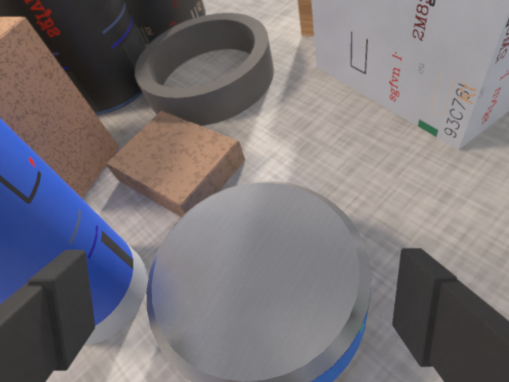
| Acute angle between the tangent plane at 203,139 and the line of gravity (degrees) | 90° |
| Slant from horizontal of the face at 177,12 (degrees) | 90° |
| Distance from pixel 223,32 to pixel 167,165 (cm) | 13 centimeters |
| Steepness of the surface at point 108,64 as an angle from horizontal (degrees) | 90° |
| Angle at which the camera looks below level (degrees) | 51° |
